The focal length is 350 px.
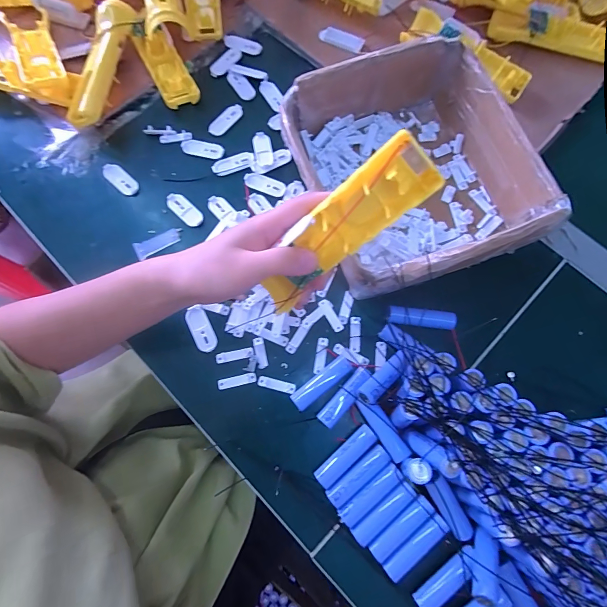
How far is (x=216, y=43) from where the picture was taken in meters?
0.458

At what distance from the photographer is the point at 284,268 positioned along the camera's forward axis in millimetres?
235

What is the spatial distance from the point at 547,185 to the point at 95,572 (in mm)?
487

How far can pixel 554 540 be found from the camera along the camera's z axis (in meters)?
0.251

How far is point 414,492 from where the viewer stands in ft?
1.015

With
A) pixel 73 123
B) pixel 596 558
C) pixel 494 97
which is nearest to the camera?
pixel 596 558

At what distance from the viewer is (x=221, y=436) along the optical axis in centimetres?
33.2

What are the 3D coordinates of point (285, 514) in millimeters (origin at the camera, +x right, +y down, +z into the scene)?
(-17, 194, 319)

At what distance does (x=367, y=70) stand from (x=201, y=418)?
390 millimetres

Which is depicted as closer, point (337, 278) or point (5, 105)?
point (337, 278)

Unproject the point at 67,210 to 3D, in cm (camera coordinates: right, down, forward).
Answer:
(-27.2, -10.8, 39.9)

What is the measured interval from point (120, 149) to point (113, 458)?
359 mm

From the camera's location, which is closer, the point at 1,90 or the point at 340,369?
the point at 340,369

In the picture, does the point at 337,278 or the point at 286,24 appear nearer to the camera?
the point at 337,278

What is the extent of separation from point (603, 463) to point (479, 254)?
18.6 centimetres

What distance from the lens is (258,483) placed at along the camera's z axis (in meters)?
0.324

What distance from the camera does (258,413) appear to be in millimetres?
339

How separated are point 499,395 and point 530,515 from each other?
3.41 inches

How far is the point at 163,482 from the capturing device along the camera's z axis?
38.9 centimetres

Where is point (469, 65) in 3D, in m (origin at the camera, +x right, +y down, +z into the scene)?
(0.174, -0.249, 0.362)

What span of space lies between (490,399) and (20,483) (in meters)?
0.357

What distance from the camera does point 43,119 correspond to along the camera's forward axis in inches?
16.63

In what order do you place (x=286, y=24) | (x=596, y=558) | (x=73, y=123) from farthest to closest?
(x=286, y=24) → (x=73, y=123) → (x=596, y=558)
